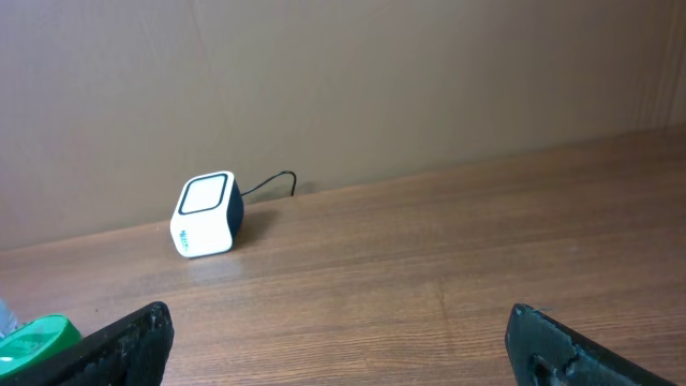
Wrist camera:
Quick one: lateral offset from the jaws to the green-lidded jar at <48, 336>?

24.6 cm to the left

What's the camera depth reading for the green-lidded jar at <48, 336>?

29.0 cm

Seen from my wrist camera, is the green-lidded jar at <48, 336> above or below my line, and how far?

16.0 cm down

